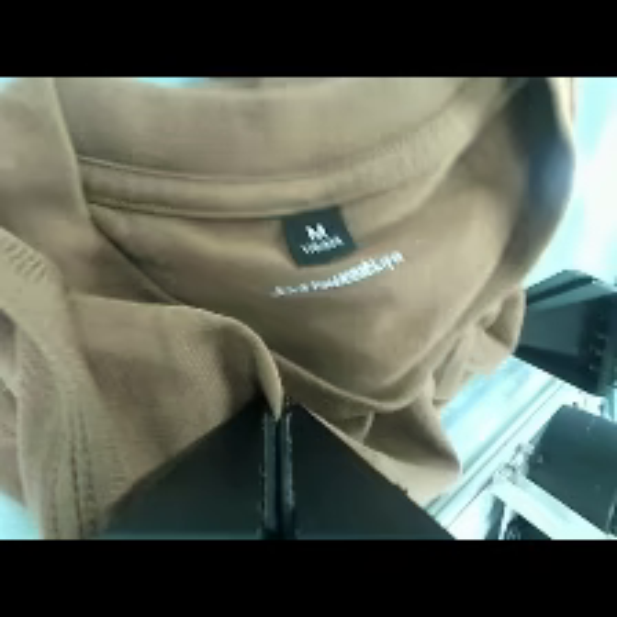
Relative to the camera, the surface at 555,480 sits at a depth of 53.2 centimetres.
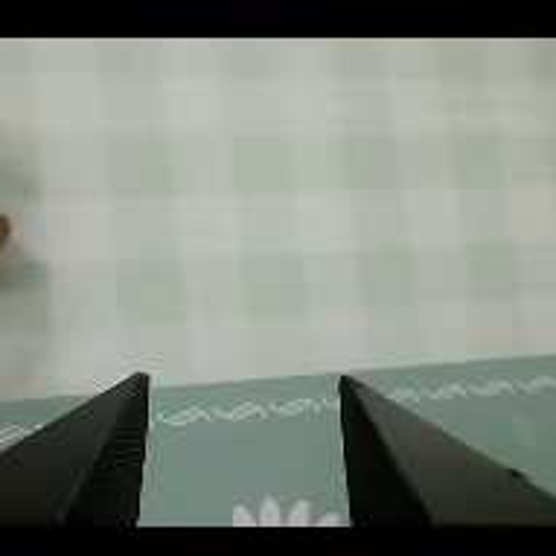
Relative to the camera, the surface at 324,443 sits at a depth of 43.9 centimetres.
